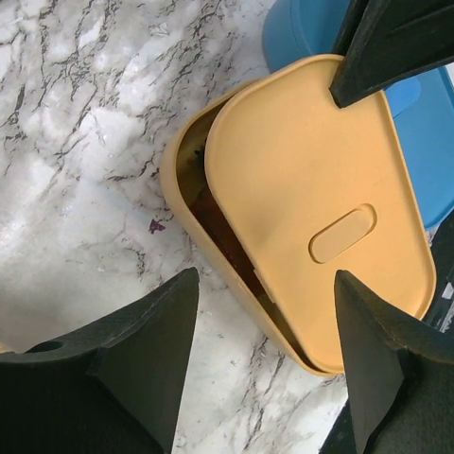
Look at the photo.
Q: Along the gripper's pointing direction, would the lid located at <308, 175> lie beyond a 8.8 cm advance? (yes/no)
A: No.
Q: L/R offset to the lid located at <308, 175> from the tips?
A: Roughly 2.0 cm to the right.
